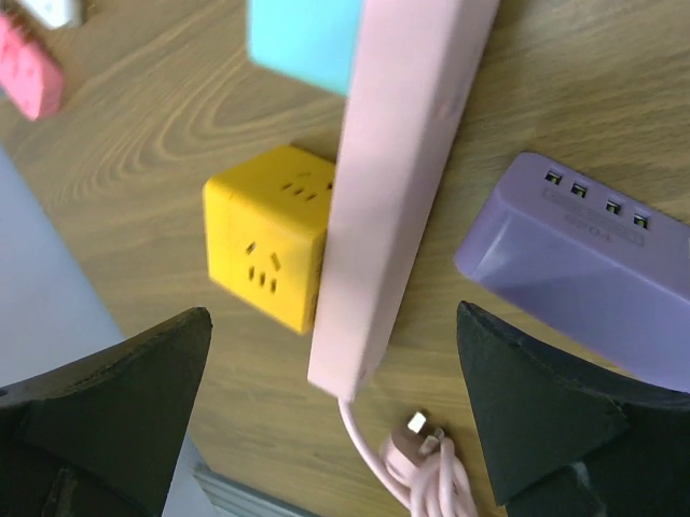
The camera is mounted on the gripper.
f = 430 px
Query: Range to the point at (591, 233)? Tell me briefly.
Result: Looks like 12.7 cm.
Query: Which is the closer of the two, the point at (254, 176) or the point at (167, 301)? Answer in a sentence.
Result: It looks like the point at (254, 176) is nearer.
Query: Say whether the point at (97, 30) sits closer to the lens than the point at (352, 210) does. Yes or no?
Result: no
